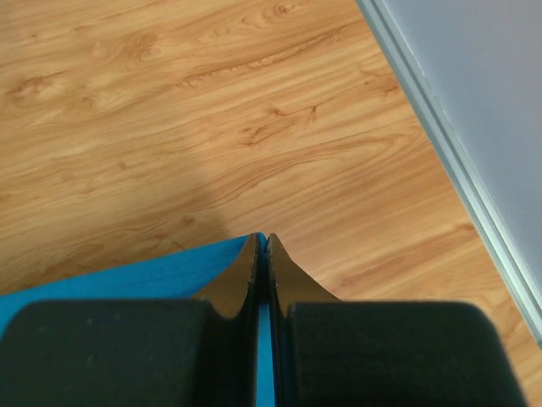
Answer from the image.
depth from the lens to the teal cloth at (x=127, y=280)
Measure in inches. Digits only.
9.8

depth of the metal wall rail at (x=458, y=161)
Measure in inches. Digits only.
14.0

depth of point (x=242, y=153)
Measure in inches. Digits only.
12.8

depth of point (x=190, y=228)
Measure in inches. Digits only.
12.0

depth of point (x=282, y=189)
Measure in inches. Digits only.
12.6

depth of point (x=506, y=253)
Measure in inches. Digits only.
13.3

